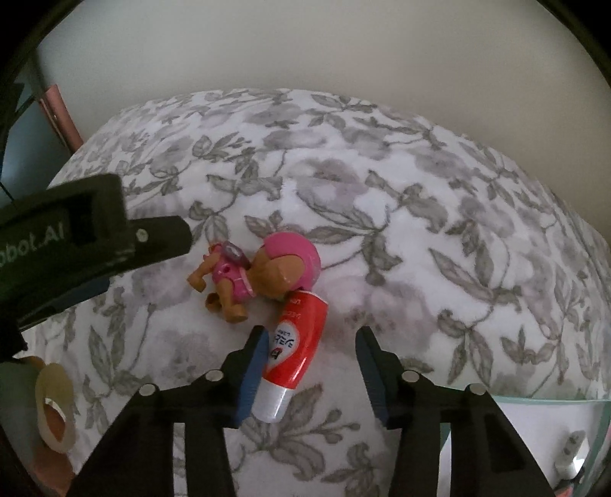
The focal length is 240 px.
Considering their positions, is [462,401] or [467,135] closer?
[462,401]

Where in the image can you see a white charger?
[573,451]

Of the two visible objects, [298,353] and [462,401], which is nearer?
[462,401]

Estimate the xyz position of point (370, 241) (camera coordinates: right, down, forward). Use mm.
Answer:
(43, -19, 161)

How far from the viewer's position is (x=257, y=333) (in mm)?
108

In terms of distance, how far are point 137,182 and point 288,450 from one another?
0.31 m

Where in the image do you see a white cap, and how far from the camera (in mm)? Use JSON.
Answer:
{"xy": [273, 402], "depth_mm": 107}

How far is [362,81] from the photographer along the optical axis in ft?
0.85

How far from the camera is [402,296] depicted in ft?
0.47

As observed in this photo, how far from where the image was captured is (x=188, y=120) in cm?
27.1

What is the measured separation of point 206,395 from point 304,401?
7.0 centimetres

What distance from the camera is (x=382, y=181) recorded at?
7.43 inches

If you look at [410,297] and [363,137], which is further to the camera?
[363,137]

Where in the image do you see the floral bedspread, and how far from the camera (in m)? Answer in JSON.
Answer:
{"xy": [401, 214], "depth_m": 0.166}

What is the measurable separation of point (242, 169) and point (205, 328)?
147 mm

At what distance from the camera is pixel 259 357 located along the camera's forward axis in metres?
0.10

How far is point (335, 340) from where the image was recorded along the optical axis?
0.14 meters

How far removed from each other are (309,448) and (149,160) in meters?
0.35

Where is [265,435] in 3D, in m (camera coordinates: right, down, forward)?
(-0.026, 0.097, 0.111)

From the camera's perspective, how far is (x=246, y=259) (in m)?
0.14

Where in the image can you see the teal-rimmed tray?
(554, 400)
